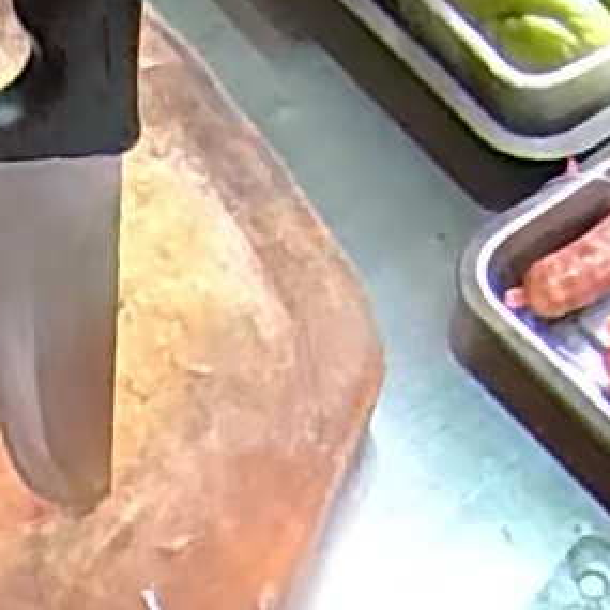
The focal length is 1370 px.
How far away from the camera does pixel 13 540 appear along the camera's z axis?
1.726 feet

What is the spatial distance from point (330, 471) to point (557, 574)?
0.119 m

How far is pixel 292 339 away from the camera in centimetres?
56.5

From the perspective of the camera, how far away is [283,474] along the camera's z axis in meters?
0.532

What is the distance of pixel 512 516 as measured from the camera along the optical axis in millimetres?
604

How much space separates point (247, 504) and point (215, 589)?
0.121 ft

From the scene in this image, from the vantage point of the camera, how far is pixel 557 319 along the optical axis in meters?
0.651

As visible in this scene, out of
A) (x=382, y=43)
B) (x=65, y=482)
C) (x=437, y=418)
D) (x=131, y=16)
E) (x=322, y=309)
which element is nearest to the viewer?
(x=131, y=16)

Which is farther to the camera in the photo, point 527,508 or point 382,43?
point 382,43

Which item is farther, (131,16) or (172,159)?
(172,159)

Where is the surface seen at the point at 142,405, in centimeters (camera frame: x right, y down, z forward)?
(-6.5, 4.1, 55.9)

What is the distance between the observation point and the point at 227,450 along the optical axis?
540 millimetres

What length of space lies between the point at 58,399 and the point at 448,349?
233 millimetres

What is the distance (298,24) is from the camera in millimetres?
795

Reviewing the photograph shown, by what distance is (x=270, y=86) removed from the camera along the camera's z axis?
2.593 feet

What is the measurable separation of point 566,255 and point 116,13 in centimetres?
33.1

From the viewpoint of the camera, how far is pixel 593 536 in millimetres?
592

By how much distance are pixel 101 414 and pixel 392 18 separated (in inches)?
12.80

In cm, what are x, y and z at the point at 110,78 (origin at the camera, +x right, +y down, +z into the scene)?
(-5.3, -6.2, 37.8)

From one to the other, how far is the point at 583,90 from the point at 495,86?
43 millimetres

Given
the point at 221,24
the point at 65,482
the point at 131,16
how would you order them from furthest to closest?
the point at 221,24 > the point at 65,482 > the point at 131,16

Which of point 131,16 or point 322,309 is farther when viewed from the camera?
point 322,309

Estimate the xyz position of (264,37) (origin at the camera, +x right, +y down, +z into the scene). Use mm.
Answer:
(-24, -158, 819)
